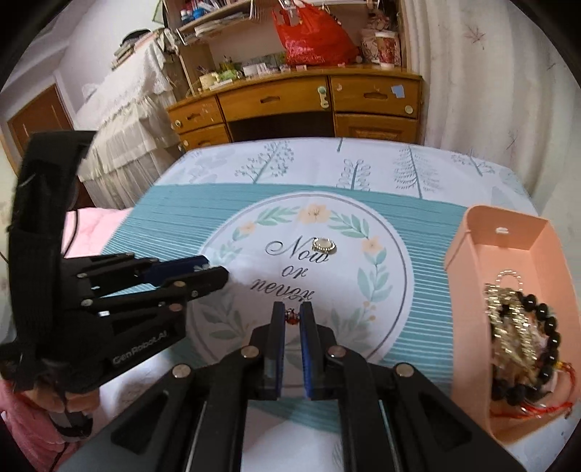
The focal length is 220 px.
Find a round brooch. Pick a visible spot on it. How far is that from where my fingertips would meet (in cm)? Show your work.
Where the fingertips would meet: at (293, 311), depth ≈ 12.9 cm
Round brooch: at (321, 244), depth ≈ 19.7 cm
Ahead = object depth − fingertip depth = 19.7 − 12.9 = 6.8 cm
Right of the fingertips ≈ 2.6 cm
Down from the fingertips ≈ -4.1 cm
Distance = √(ahead² + right² + down²) = √(6.8² + 2.6² + (-4.1)²) = 8.4 cm
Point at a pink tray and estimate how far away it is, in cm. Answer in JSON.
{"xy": [463, 263], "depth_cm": 12.3}
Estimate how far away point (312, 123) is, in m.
0.811
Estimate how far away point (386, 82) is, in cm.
56.9
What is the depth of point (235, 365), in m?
0.069
